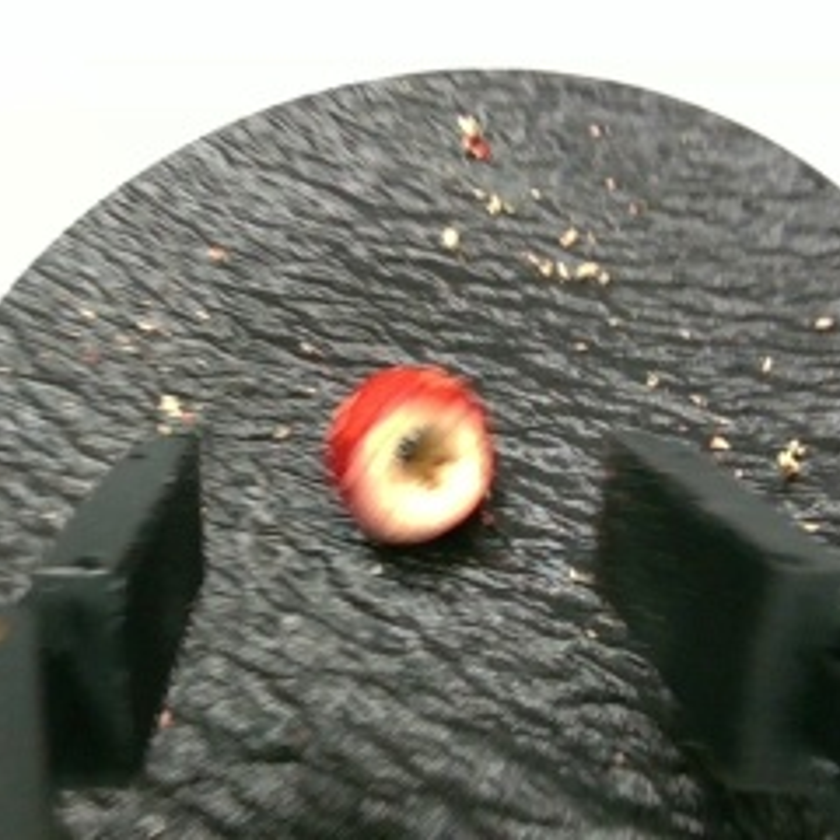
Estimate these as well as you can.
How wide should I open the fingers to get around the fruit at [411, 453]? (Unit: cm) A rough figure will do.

3 cm

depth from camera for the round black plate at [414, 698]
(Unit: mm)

129 mm

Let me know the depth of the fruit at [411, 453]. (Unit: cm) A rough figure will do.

14 cm

